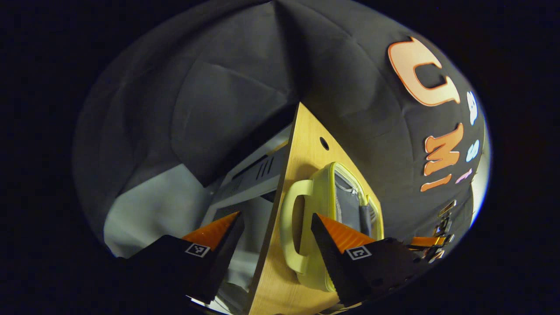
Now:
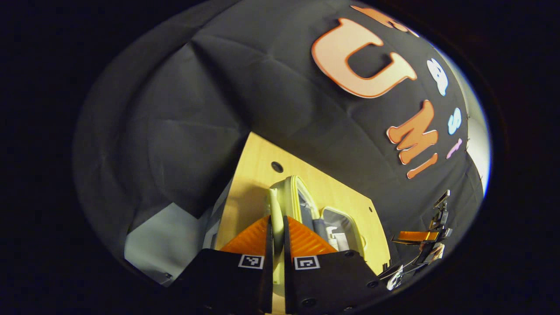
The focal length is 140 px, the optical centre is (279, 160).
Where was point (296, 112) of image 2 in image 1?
[359, 95]
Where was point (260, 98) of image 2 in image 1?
[330, 70]
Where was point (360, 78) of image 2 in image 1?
[421, 86]
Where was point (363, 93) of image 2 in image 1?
[421, 99]
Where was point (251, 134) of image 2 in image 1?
[300, 105]
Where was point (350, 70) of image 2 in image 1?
[415, 76]
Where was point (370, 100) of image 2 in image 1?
[424, 107]
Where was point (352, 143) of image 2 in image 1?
[393, 140]
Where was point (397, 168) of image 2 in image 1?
[418, 177]
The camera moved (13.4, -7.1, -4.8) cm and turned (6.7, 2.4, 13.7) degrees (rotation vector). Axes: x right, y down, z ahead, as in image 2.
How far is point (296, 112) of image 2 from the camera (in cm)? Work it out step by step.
Match in image 1: (359, 95)
Lens distortion: too large to triangulate
Estimated depth: about 46.0 cm
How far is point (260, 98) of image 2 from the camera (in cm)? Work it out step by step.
Match in image 1: (330, 70)
Lens distortion: too large to triangulate
Estimated depth: about 42.6 cm
